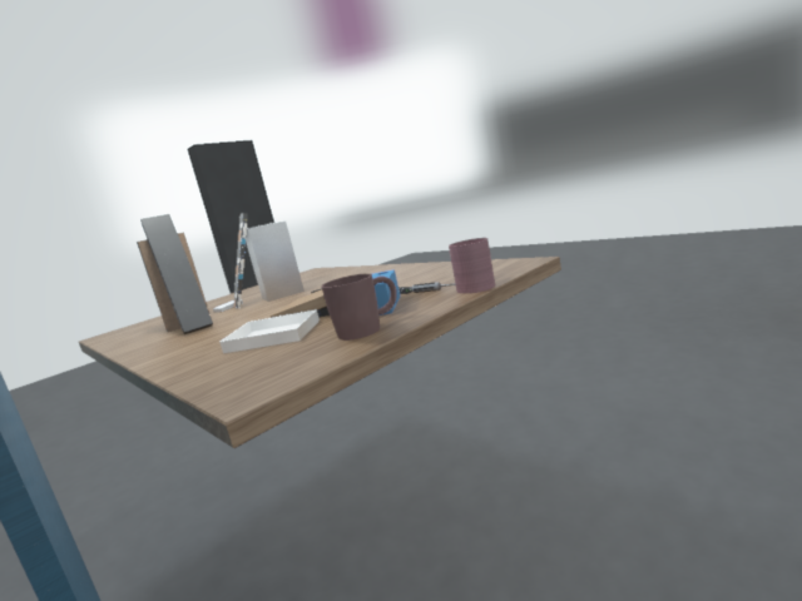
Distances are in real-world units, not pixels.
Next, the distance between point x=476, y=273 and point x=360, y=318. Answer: 23 centimetres
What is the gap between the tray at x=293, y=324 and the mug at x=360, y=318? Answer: 6 centimetres
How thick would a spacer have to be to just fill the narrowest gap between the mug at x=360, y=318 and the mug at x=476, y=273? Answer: 13 centimetres
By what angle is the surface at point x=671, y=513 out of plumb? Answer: 90 deg
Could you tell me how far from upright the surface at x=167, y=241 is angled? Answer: 23 deg
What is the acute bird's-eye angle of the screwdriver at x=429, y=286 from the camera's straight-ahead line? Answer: 64 deg
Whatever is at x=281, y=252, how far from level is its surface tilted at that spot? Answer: 90 deg
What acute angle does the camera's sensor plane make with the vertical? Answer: 13 deg
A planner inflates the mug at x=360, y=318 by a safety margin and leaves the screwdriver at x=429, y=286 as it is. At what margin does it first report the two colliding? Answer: 14 centimetres
